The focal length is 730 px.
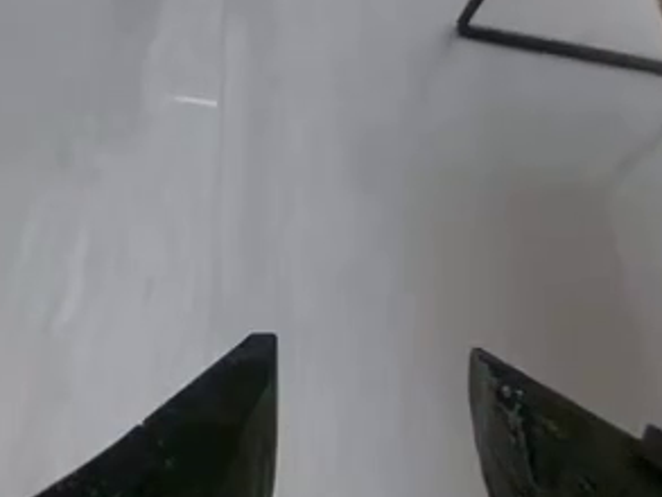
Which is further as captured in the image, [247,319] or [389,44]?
[389,44]

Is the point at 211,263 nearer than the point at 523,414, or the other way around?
the point at 523,414

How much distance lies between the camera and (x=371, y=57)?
419mm

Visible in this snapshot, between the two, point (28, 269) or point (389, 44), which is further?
point (389, 44)

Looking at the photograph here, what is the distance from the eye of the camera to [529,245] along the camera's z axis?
391mm

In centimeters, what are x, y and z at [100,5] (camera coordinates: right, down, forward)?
(-12.2, -12.8, 37.5)

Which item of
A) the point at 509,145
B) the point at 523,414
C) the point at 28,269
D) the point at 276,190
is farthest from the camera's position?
the point at 509,145

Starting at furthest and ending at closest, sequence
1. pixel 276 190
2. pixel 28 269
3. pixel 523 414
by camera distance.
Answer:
pixel 276 190
pixel 28 269
pixel 523 414

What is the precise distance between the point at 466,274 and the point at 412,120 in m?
0.10

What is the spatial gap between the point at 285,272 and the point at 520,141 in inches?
6.79

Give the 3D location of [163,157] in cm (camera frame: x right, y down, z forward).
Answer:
(-8.1, -4.4, 34.6)

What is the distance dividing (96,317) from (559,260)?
23.8 centimetres

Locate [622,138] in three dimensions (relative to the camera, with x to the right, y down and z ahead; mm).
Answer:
(177, -67, 453)

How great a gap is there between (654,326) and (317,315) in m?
0.19

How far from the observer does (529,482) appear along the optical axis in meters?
0.08

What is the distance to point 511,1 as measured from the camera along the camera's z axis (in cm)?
48.0

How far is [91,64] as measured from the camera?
357mm

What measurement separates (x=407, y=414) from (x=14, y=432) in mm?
162

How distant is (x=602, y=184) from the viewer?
1.407 ft

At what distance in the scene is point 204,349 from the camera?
30.9 centimetres

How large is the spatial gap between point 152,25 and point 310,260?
15.4 centimetres

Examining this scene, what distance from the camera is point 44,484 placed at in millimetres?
265

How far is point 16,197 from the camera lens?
0.31 meters
